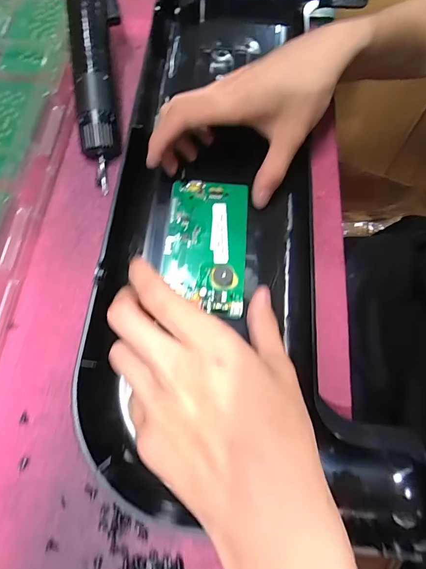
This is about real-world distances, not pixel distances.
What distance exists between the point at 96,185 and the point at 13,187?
6.3 centimetres

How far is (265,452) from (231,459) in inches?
0.60

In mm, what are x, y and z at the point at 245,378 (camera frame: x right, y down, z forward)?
(16, 43, 181)

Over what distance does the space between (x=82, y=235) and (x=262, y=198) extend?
145 mm

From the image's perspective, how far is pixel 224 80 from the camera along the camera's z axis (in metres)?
0.25

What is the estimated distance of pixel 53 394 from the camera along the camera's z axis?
0.25 m

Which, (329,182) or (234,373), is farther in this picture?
(329,182)

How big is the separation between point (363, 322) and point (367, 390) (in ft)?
0.25

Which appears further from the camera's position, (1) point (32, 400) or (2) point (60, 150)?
(2) point (60, 150)

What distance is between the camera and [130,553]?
22.5 centimetres

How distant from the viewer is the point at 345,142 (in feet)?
1.90

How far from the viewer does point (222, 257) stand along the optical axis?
27.1 cm

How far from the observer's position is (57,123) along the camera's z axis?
30.5 cm

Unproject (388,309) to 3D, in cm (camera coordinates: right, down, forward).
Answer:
(19.8, 2.6, 42.4)

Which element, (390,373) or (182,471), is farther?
(390,373)

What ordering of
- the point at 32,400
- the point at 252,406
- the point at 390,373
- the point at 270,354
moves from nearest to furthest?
the point at 252,406
the point at 270,354
the point at 32,400
the point at 390,373

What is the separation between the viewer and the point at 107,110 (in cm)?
28.6

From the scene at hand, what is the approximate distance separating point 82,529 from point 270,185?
0.25 metres

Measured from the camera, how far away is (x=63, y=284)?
0.28 meters

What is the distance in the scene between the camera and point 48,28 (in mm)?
339

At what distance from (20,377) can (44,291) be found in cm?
6.1

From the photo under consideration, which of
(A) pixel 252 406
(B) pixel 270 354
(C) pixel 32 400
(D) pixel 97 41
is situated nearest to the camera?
(A) pixel 252 406

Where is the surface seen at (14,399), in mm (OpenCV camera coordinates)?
(-129, 73, 248)
